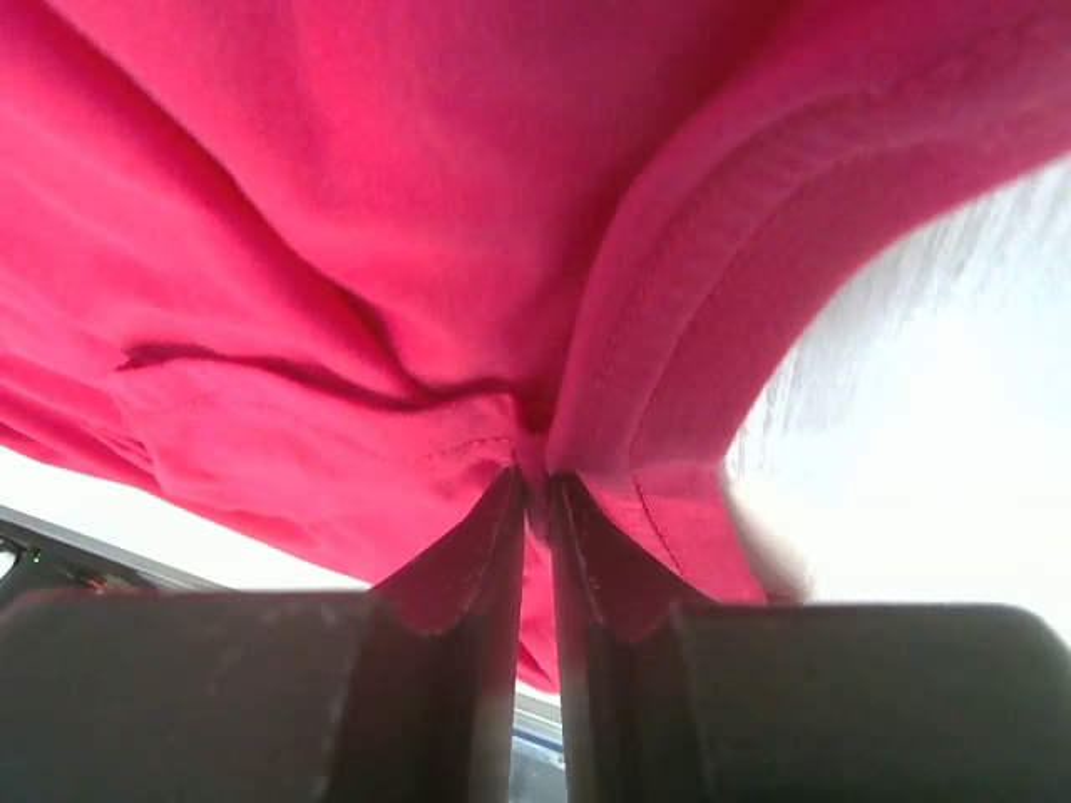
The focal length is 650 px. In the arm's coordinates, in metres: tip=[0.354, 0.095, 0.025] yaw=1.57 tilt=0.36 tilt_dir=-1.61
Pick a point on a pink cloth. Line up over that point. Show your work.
Pink cloth: pixel (539, 460)
Spot straight below the gripper: (531, 487)
Error right in the picture: about 0.002 m
Error up in the picture: about 0.012 m
Picture right, in the arm's axes = (cos(yaw), sin(yaw)) = (cos(1.57), sin(1.57)) = (0.001, 1.000)
Picture up, in the arm's axes = (-sin(yaw), cos(yaw)) = (-1.000, 0.001)
Move = error right * picture right + error up * picture up = 0.002 * (0.001, 1.000) + 0.012 * (-1.000, 0.001) = (-0.012, 0.002) m
Target = tip + move = (0.354, 0.095) + (-0.012, 0.002) = (0.342, 0.097) m
Length of the move = sqrt((-0.012)^2 + 0.002^2) = 0.012 m
Already lined up (within 0.02 m)? 0.012 < 0.02, so yes
